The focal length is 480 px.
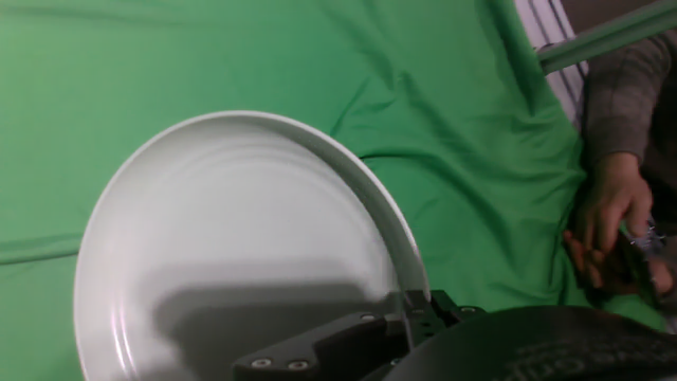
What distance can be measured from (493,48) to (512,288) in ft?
1.08

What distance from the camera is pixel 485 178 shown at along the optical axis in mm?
630

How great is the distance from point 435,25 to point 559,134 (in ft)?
0.84

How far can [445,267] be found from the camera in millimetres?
591

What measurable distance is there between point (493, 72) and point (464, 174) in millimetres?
162

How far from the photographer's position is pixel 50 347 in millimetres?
388

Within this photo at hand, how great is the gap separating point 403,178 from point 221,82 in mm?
234

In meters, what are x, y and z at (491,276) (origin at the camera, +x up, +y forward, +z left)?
(-0.110, 0.626, -0.191)

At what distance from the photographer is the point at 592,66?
77.0cm

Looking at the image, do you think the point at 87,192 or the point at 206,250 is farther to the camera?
the point at 87,192

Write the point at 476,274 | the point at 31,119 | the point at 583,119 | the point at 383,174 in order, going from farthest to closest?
the point at 583,119 → the point at 476,274 → the point at 383,174 → the point at 31,119

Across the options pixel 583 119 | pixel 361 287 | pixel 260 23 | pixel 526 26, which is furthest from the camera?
pixel 583 119

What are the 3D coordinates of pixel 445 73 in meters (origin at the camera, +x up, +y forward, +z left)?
(0.153, 0.618, -0.130)

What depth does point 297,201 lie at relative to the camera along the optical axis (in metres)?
0.20

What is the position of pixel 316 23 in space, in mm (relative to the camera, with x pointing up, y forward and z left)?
(188, 535, 32)

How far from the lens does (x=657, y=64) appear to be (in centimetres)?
72.9

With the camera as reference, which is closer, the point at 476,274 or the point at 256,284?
the point at 256,284

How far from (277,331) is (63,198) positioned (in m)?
0.29

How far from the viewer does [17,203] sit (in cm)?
38.6

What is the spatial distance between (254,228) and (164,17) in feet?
1.10

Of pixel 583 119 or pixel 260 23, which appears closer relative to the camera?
pixel 260 23

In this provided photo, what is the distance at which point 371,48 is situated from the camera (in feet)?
1.84

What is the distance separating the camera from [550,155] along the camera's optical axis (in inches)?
27.75
